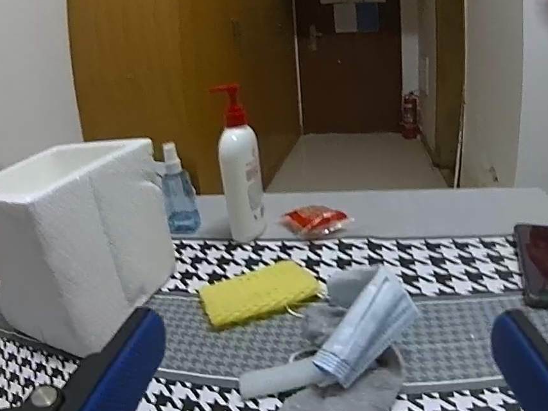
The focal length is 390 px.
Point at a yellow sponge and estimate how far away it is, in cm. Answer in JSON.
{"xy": [260, 293], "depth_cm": 37.2}
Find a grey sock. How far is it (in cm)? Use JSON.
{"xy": [346, 404], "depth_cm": 25.2}
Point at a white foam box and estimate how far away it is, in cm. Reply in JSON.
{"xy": [70, 237], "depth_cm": 27.4}
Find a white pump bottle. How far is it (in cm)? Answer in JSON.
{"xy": [242, 179], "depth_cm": 46.8}
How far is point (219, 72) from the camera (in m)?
1.82
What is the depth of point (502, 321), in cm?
10.1
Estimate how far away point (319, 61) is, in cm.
379.2
